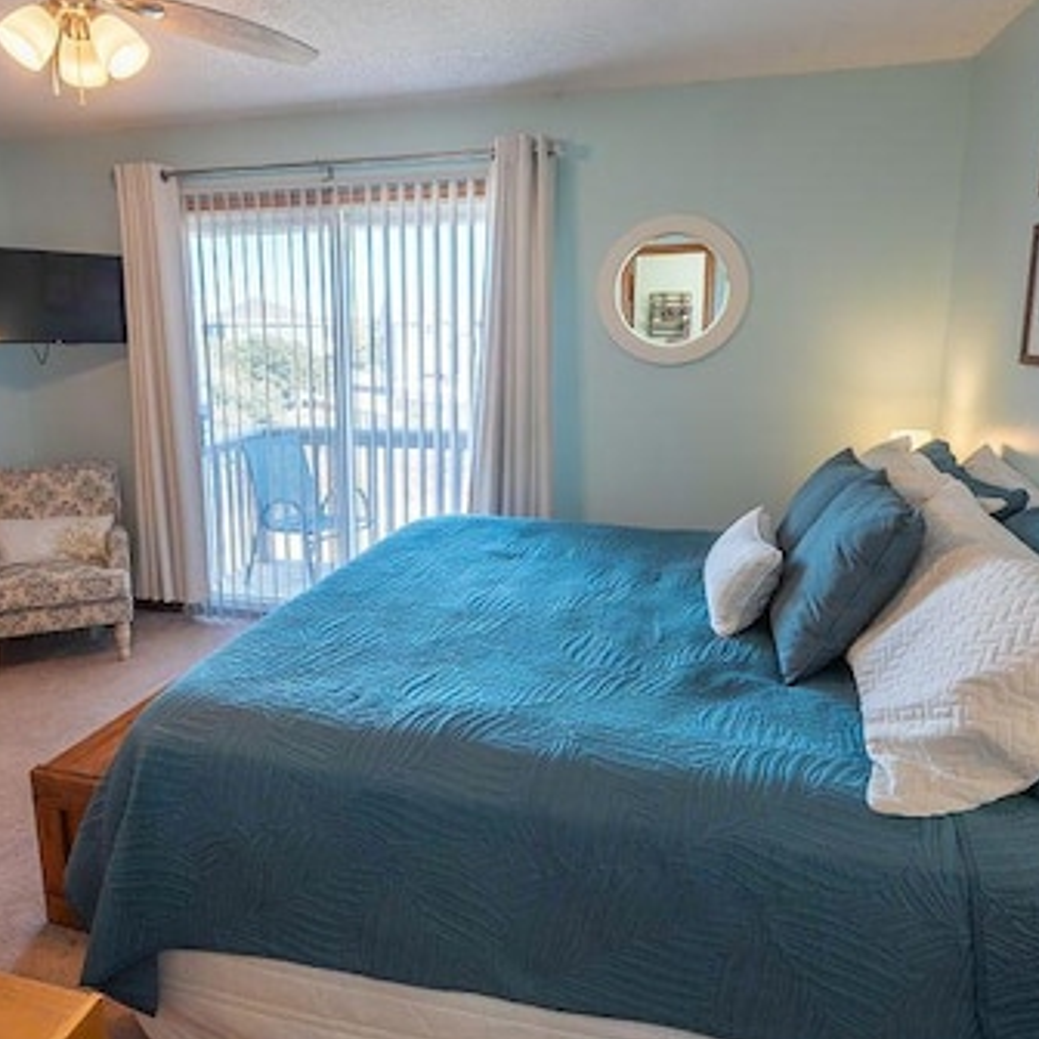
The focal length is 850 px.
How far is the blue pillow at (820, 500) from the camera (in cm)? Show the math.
Opposite edges: (775, 539), (859, 457)
Real size ≈ 31.6 cm
Apparent size = √((859 − 775)² + (539 − 457)²) = 117 px
Distance from the camera = focal length × real size ÷ apparent size = 850 × 31.6 ÷ 117 = 229.6 cm
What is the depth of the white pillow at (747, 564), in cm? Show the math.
Opposite edges: (743, 515), (742, 632)
Real size ≈ 27.9 cm
Apparent size = √((743 − 742)² + (632 − 515)²) = 117 px
Distance from the camera = focal length × real size ÷ apparent size = 850 × 27.9 ÷ 117 = 202.7 cm
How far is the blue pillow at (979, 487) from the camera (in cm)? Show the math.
Opposite edges: (920, 447), (1023, 511)
Real size ≈ 32.9 cm
Apparent size = √((1023 − 920)² + (511 − 447)²) = 121 px
Distance from the camera = focal length × real size ÷ apparent size = 850 × 32.9 ÷ 121 = 231.1 cm
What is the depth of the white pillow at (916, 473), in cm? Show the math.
Opposite edges: (861, 451), (972, 498)
Real size ≈ 33.2 cm
Apparent size = √((972 − 861)² + (498 − 451)²) = 121 px
Distance from the camera = focal length × real size ÷ apparent size = 850 × 33.2 ÷ 121 = 233.2 cm
